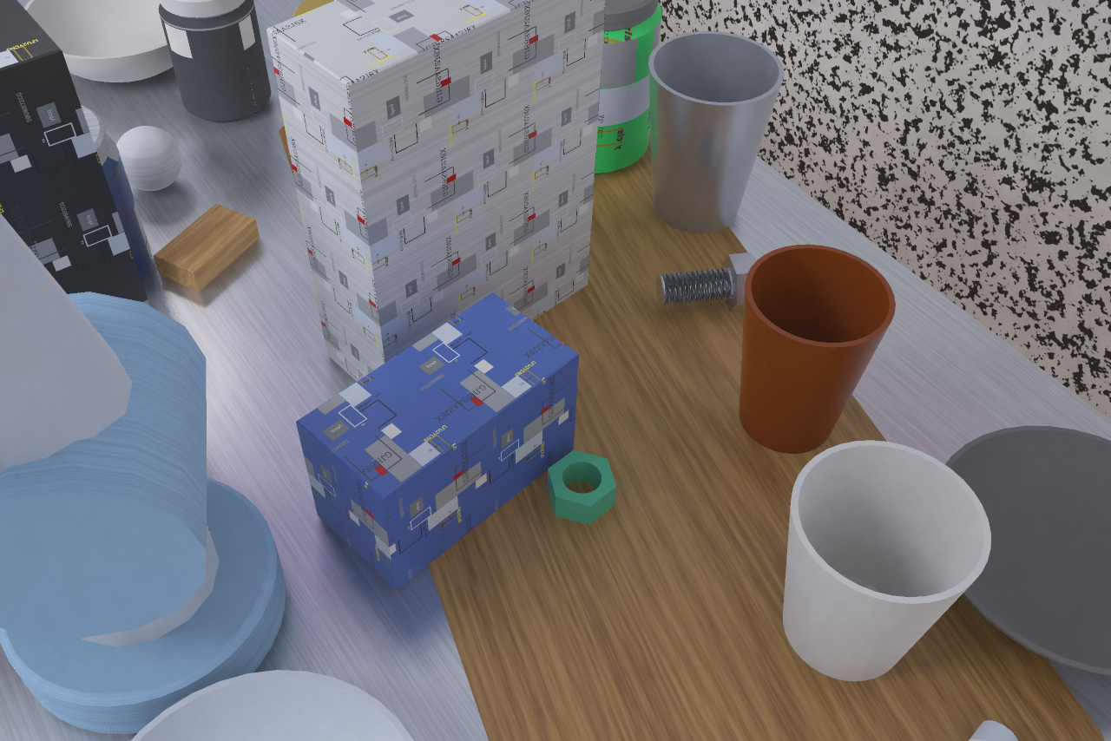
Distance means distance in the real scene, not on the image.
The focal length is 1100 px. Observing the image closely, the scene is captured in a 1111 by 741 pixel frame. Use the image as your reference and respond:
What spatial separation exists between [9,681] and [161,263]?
0.895 ft

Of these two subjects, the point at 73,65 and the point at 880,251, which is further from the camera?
the point at 73,65

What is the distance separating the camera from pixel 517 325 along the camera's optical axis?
556 mm

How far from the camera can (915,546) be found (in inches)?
20.13

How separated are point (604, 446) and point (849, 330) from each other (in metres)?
0.146

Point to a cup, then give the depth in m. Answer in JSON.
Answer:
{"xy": [705, 133], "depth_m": 0.658}

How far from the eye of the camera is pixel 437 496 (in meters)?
0.517

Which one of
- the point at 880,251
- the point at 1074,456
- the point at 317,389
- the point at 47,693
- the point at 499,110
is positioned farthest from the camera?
the point at 880,251

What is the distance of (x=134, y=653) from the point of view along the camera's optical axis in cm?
47.5

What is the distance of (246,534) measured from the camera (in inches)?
20.40

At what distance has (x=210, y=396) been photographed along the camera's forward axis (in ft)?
2.039

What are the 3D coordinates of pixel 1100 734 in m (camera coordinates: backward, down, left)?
(-0.497, 0.165, -0.247)

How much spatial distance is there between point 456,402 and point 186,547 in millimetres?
152

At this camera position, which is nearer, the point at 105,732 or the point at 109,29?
the point at 105,732

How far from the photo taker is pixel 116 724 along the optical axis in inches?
18.73

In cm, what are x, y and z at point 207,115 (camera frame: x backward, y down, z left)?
(-78.9, -18.3, 25.1)

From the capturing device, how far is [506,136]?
21.72 inches

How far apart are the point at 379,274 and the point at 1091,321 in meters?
0.729
